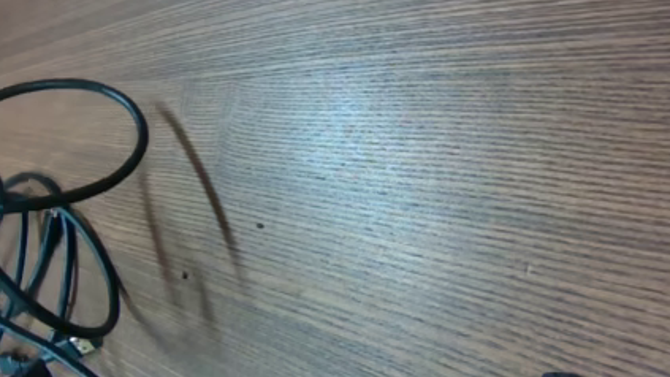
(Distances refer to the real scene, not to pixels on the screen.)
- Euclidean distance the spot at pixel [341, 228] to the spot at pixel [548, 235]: 8 centimeters
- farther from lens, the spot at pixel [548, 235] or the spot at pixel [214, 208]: The spot at pixel [214, 208]
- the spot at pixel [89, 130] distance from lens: 33 centimeters
